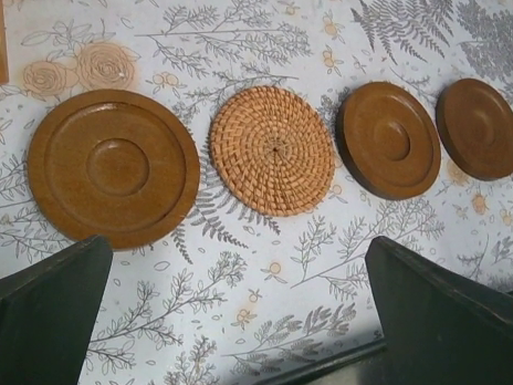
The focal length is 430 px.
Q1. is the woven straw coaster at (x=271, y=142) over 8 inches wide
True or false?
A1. False

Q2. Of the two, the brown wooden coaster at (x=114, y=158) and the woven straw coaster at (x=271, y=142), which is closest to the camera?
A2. The brown wooden coaster

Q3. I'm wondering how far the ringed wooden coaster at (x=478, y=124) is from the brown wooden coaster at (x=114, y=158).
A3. Around 14.3 inches

